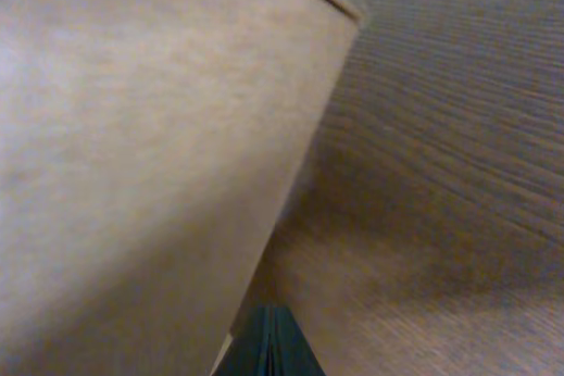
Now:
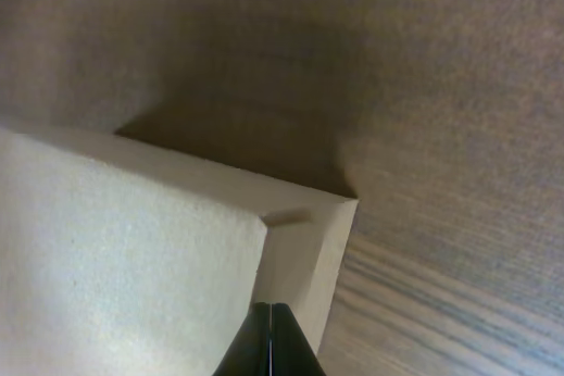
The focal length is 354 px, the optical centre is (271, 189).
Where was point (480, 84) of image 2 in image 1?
[483, 342]
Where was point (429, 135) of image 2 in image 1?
[415, 371]
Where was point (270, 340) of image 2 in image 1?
on the gripper
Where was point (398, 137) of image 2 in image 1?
[383, 356]
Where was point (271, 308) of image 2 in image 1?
on the gripper
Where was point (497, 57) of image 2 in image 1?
[508, 319]
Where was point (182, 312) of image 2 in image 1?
out of view
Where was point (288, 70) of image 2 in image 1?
[305, 235]
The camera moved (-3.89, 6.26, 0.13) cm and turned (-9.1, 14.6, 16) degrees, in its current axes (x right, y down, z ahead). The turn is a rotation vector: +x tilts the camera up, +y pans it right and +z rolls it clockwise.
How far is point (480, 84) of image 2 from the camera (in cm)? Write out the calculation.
Match in image 1: (483, 342)
Lens distortion: small
Corrected for the turn = (483, 342) rotated by (9.1, -14.6, -16) degrees = (390, 224)
Disparity in y = 224 - 84 = 140 px
Pixels from centre = 224 - 189 = 35 px
Depth = (focal length * move down - pixels from centre * move ahead) / disparity = (354 * 6.26 - 35 * 0.13) / 140 = (2216.04 - 4.55) / 140 = 2211.49 / 140 = 15.8 cm
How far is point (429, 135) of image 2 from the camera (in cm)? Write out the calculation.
Match in image 1: (415, 371)
Lens distortion: small
Corrected for the turn = (415, 371) rotated by (9.1, -14.6, -16) degrees = (345, 266)
Disparity in y = 266 - 135 = 131 px
Pixels from centre = 266 - 189 = 77 px
Depth = (focal length * move down - pixels from centre * move ahead) / disparity = (354 * 6.26 - 77 * 0.13) / 131 = (2216.04 - 10.01) / 131 = 2206.03 / 131 = 16.8 cm
